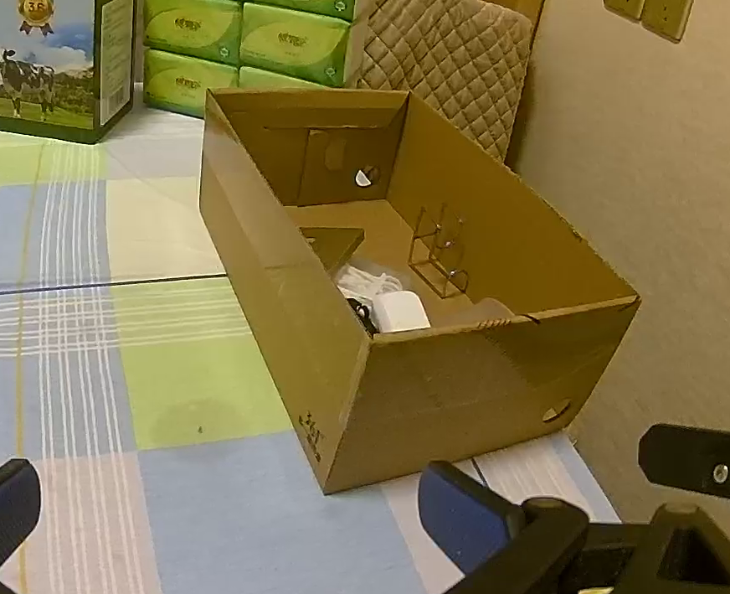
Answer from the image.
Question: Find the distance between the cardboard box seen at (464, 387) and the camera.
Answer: 35.6 cm or so.

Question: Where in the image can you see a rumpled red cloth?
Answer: No rumpled red cloth in view, so I can't say.

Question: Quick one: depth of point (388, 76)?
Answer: It's about 91.0 cm away.

